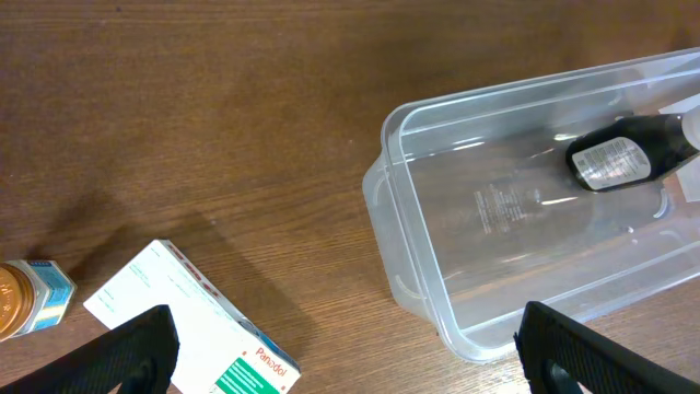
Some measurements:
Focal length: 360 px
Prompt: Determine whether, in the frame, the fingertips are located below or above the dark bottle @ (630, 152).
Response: below

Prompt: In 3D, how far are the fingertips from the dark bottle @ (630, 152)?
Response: 26.4 cm

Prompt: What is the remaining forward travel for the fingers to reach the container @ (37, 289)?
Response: 7.2 cm

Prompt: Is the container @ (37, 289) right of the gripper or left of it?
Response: left

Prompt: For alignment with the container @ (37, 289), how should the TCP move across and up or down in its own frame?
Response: left by 16.3 cm, down by 5.1 cm

